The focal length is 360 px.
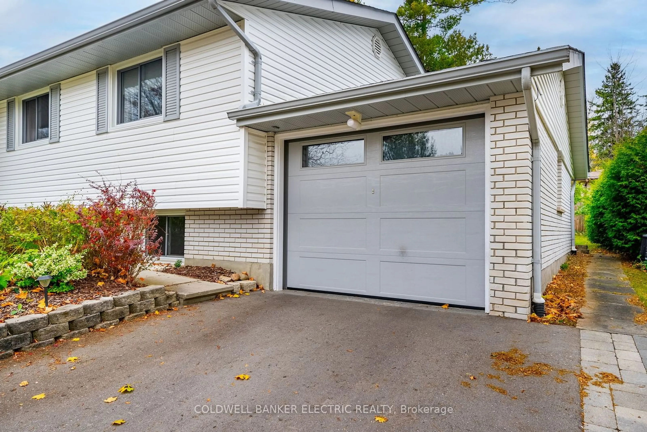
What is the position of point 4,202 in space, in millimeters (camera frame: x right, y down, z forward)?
(-8347, -350, 9516)

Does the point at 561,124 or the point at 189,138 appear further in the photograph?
the point at 561,124

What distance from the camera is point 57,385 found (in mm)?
2717

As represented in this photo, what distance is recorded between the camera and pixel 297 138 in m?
6.00

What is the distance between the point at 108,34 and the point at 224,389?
6.32 metres

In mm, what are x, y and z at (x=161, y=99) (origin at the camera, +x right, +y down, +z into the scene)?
(-3075, -2218, 6906)

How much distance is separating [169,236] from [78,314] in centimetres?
410

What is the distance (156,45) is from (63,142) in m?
3.58

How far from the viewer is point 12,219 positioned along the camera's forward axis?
4.80m

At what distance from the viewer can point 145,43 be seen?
21.2ft

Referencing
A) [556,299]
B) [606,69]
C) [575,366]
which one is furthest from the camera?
[606,69]

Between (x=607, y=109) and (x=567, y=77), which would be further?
(x=607, y=109)

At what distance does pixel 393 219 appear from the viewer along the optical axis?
519cm

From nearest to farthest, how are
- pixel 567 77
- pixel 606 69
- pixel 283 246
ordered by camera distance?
pixel 283 246
pixel 567 77
pixel 606 69

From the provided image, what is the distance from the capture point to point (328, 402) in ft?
8.13

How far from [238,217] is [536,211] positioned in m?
4.46

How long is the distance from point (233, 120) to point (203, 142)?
745mm

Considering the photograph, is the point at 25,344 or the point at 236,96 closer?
the point at 25,344

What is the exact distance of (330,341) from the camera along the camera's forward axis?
3625 millimetres

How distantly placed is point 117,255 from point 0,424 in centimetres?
258

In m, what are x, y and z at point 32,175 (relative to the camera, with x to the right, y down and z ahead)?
(-7.08, -0.99, 8.86)

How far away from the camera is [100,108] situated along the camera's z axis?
7.54m

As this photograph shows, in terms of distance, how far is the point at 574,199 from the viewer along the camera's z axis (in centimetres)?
1903
